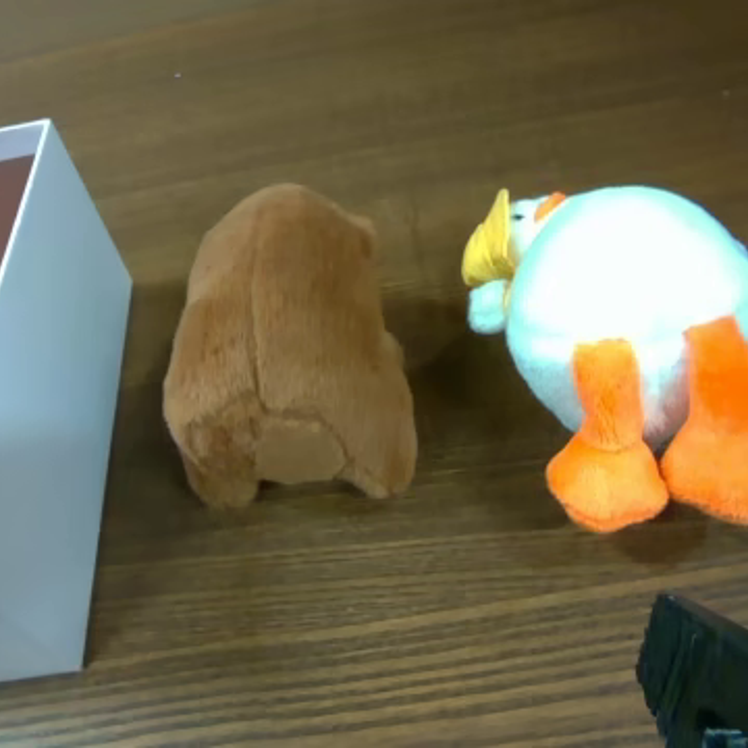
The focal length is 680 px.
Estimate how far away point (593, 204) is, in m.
0.193
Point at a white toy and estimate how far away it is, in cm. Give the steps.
Position in the image: (616, 281)
Edges: (605, 190), (643, 520)
Span in the image = sqrt((643 - 605)**2 + (520 - 190)**2) = 332 px
Actual span ~ 9.3 cm
Depth = focal length * actual span / span in the image = 680 * 9.3 / 332 = 19.0 cm
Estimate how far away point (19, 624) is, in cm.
19.0
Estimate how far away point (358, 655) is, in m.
0.208
